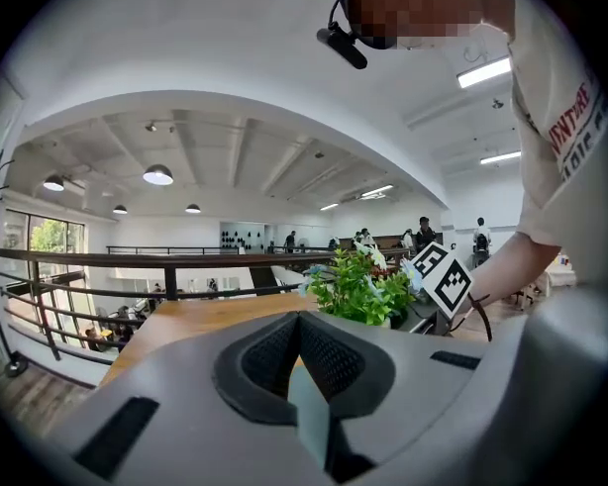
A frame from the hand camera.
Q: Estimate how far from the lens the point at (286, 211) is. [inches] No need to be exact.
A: 248in
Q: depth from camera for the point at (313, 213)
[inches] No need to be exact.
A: 254in
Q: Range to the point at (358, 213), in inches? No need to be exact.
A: 227in
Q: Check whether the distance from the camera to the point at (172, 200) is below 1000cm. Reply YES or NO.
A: YES
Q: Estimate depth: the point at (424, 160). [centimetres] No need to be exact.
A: 253cm
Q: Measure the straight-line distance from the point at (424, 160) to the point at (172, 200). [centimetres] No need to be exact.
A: 781cm
